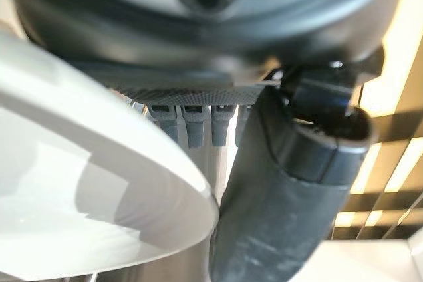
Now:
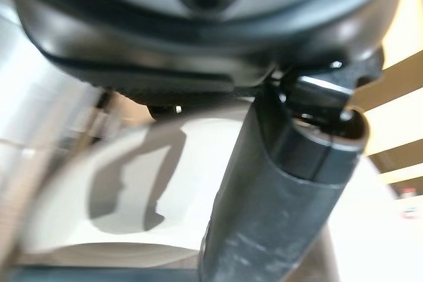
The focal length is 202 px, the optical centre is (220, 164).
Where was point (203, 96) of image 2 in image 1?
on the gripper
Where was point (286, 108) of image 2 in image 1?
on the gripper
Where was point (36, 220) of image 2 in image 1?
out of view
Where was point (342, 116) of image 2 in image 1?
on the gripper
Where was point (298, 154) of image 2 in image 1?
on the gripper
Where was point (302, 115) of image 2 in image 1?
on the gripper
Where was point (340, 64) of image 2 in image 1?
on the gripper
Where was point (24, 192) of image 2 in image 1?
out of view
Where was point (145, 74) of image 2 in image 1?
on the gripper
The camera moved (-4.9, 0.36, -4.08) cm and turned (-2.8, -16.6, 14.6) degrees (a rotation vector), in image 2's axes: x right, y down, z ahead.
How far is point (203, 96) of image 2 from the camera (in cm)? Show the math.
Same point in image 1: it moves with the camera, so can't triangulate
Depth by eye ~ 6.7 cm
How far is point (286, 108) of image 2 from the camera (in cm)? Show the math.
Same point in image 1: it moves with the camera, so can't triangulate
Depth by eye ~ 5.0 cm
